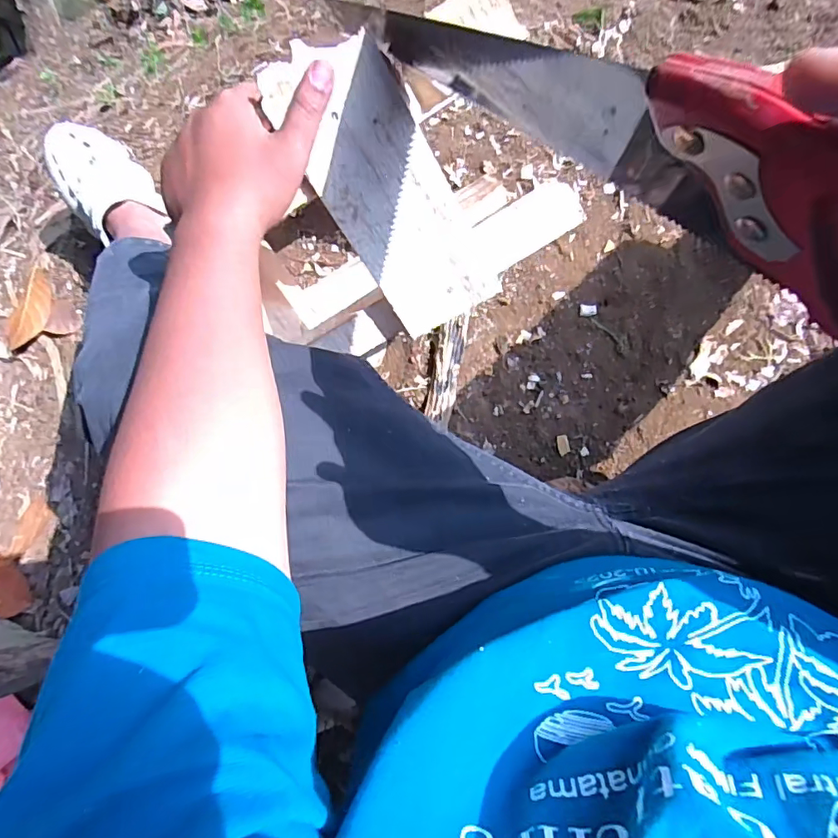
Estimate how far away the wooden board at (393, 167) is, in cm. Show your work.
Edges: (296, 38), (469, 310)
Actual span ≈ 24.8 cm
Span in the image = sqrt((469 - 296)^2 + (310 - 38)^2) = 322 px
Focal length ≈ 520 px
Distance from the camera = focal length * actual span / span in the image = 520 * 24.8 / 322 = 40.0 cm
